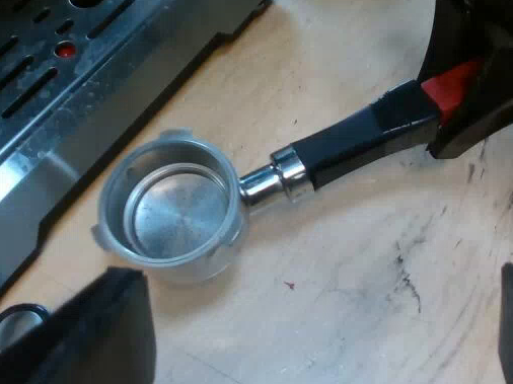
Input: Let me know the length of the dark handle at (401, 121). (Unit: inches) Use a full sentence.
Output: Taking its longest dimension, the dark handle at (401, 121) measures about 2.8 inches.
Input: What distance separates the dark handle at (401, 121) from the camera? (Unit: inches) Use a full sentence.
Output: The dark handle at (401, 121) is at a depth of 11.5 inches.
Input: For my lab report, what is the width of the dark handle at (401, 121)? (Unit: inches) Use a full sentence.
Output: The dark handle at (401, 121) is approximately 1.0 inches in width.
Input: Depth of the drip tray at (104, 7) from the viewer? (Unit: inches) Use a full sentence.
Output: In this image, the depth of the drip tray at (104, 7) is roughly 13.2 inches.
